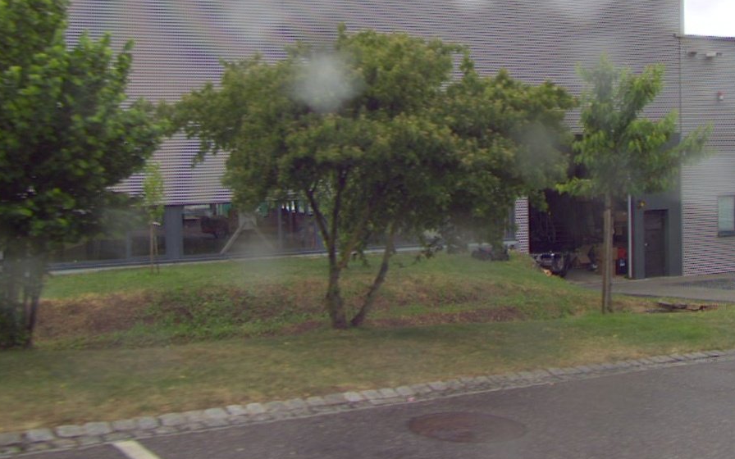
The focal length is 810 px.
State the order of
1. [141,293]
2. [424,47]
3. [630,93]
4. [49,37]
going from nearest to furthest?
1. [49,37]
2. [424,47]
3. [630,93]
4. [141,293]

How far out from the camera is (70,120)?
7595 mm

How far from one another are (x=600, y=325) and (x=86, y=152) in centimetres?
641

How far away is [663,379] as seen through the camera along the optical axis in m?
7.03

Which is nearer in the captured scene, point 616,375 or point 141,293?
point 616,375

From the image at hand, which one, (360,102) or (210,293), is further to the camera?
(210,293)

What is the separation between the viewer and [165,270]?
15975mm

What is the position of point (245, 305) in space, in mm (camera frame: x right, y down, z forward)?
(-2278, 1358, 15019)

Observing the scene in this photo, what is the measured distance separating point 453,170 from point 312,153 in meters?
1.41

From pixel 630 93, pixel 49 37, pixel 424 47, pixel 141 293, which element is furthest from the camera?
pixel 141 293

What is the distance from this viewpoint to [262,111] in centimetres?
843

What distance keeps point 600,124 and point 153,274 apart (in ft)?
28.8

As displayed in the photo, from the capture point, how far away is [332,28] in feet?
30.9

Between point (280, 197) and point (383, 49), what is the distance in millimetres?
1876

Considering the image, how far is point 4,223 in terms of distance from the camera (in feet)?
26.1

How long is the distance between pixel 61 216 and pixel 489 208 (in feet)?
16.7

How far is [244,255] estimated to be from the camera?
1898 cm

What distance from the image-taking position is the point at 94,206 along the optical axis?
29.6 ft

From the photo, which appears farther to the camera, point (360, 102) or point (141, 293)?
point (141, 293)

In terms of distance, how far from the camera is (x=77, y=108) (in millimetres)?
7849

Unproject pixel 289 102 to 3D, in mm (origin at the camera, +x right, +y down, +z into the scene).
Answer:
(-828, -1278, 8390)

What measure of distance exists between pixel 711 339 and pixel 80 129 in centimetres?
732

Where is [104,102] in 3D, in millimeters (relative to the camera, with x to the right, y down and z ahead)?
(-2378, -1106, 7207)
